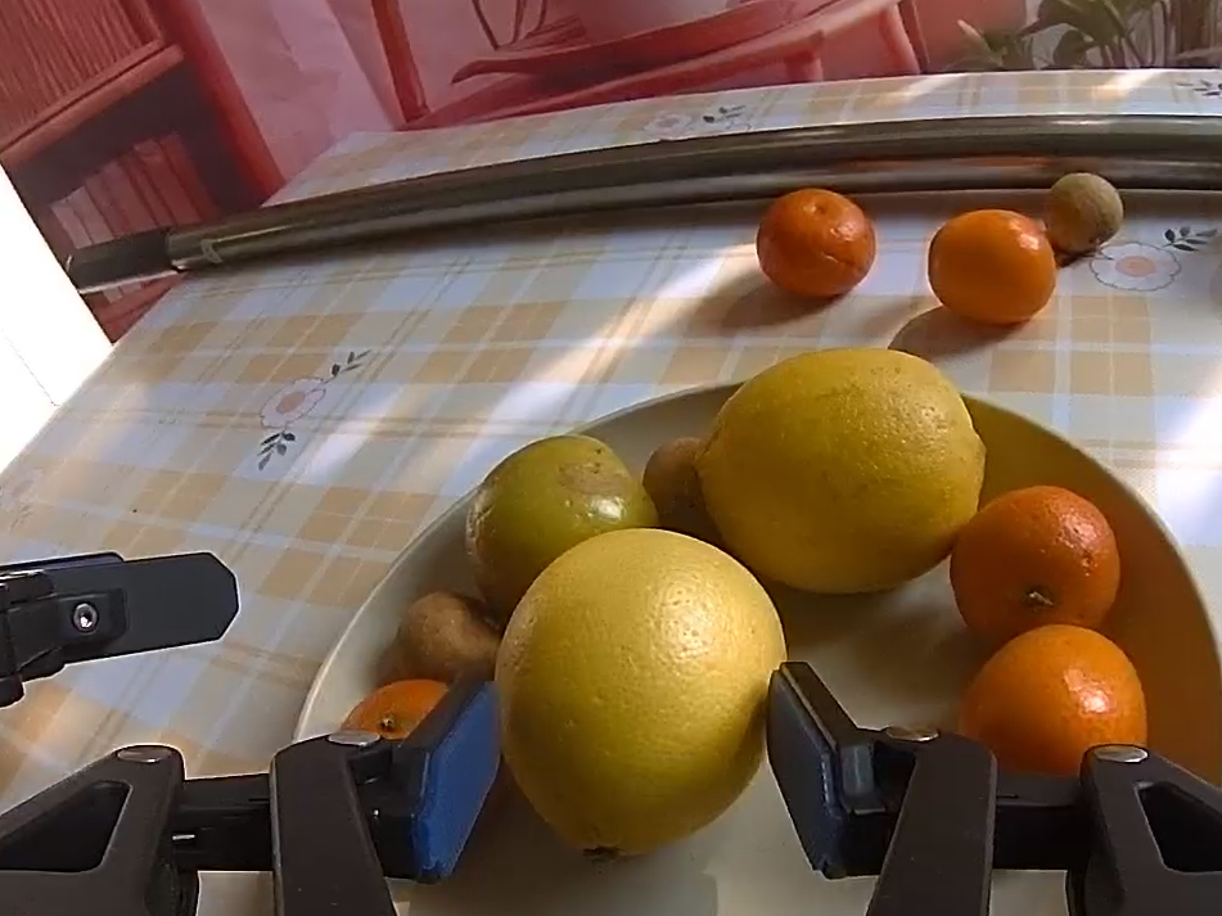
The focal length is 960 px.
(1) What's the depth to the large yellow fruit located at (645, 646)? Tell me briefly.
Solution: Approximately 0.129 m.
(2) narrower than 0.082 m, the large yellow fruit located at (645, 646)?
Solution: Yes.
(3) Distance of the orange located at (1037, 559) from the lens? Tell me briefly.
Solution: Close to 0.176 m.
